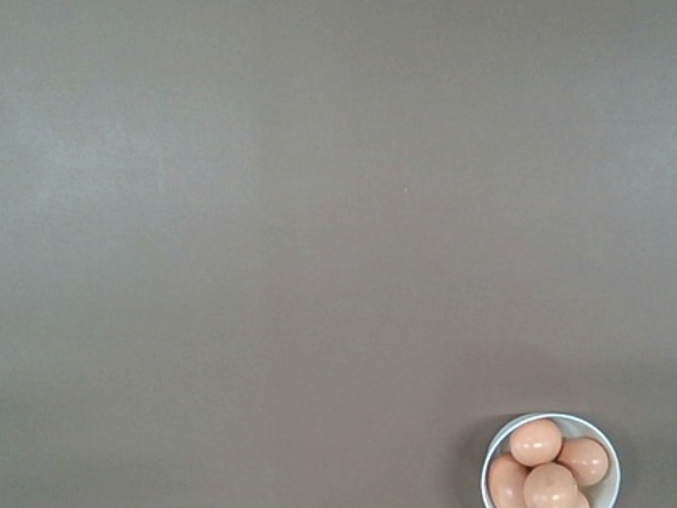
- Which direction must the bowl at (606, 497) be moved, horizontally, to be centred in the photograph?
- Left.
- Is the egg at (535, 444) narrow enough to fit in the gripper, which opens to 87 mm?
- Yes.
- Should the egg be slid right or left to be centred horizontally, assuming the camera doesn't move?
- Left.
